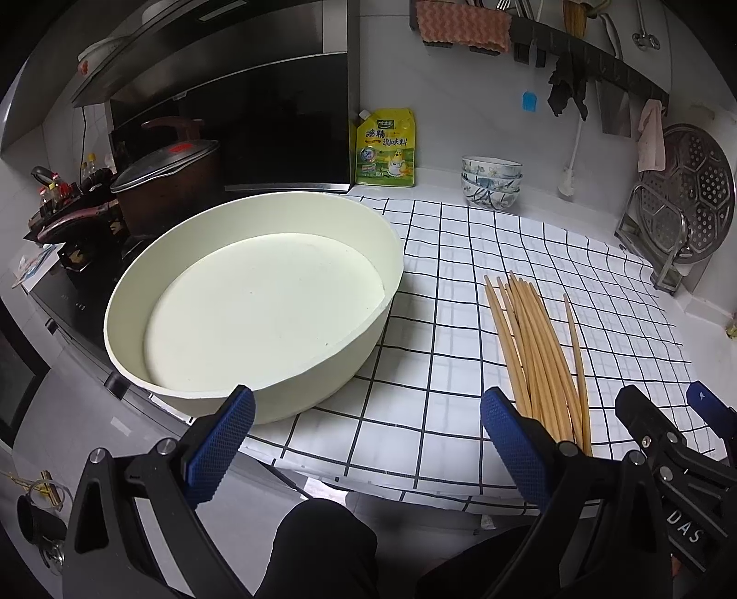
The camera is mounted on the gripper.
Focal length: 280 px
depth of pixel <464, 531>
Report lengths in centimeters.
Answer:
I'd say 61.9 centimeters.
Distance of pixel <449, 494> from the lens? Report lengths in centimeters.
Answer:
About 15.5 centimeters from the camera.
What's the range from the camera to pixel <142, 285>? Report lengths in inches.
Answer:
Roughly 9.4 inches from the viewpoint.
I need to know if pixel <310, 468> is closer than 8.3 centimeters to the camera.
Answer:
no
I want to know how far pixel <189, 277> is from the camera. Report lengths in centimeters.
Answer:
I'd say 29.7 centimeters.
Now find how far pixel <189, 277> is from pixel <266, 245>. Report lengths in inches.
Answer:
I'd say 4.3 inches.
